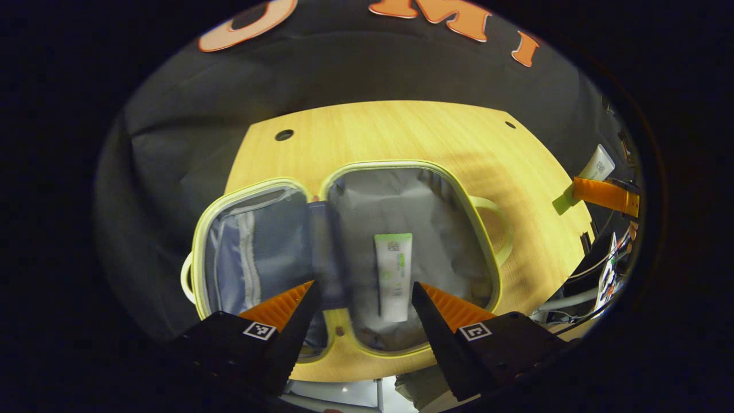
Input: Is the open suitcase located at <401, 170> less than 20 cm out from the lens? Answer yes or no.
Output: No.
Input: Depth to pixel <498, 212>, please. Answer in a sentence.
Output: Pixel <498, 212> has a depth from the camera of 30.8 cm.
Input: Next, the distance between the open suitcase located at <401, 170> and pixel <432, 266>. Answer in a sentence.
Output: Measured in 3D, the distance from the open suitcase located at <401, 170> to pixel <432, 266> is 18.9 cm.
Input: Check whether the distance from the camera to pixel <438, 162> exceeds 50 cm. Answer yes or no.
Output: No.
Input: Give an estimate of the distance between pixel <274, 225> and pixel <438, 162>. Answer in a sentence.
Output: The 3D distance between pixel <274, 225> and pixel <438, 162> comes to 36.2 cm.
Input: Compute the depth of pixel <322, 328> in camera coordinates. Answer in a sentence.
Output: The distance from the camera to pixel <322, 328> is 18.0 cm.
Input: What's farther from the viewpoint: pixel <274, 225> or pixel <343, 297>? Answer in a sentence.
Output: Comparing how far pixel <274, 225> and pixel <343, 297> are from the camera, the farther is pixel <274, 225>.
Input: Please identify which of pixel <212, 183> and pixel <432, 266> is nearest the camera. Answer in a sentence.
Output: Looking at pixel <212, 183> and pixel <432, 266>, what sits nearer the lens is pixel <432, 266>.
